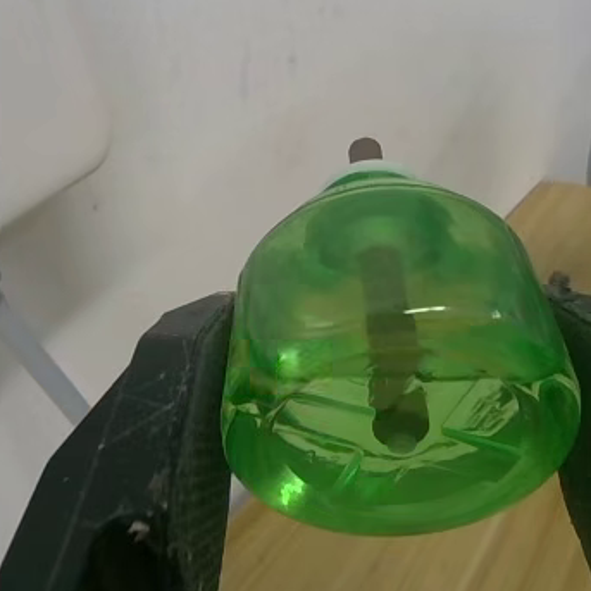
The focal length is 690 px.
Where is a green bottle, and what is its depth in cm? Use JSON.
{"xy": [404, 402], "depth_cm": 7.4}
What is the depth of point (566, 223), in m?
0.539
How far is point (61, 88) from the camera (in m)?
0.150
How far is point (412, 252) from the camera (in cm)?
8.1
